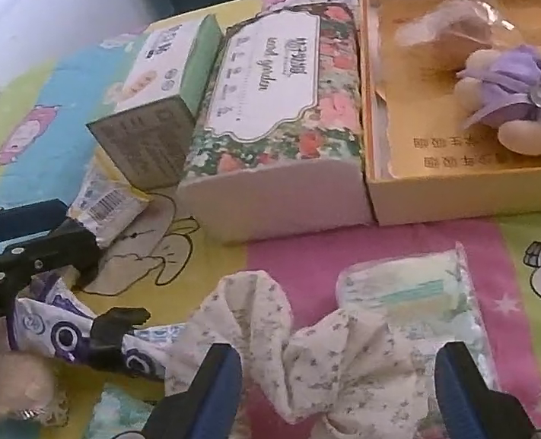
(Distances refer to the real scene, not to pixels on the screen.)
Distance between point [151, 425] and point [19, 52] please
0.661 m
If you measured straight from point [210, 303] to point [96, 4] with a ruler, what would you get?
Looks like 0.792 m.
What is the distance between the camera and point [438, 415]?
Estimated at 0.147 m.
how far away is point [210, 303] from the camera in this shot
0.176 m, roughly.
Judging from the image, how far is point [525, 239] from point [351, 431]?
Around 0.124 m, point to point.
Report the depth value at point [351, 431].
The depth is 0.140 m.
What is the depth value of point [96, 4]?
Estimated at 0.765 m.
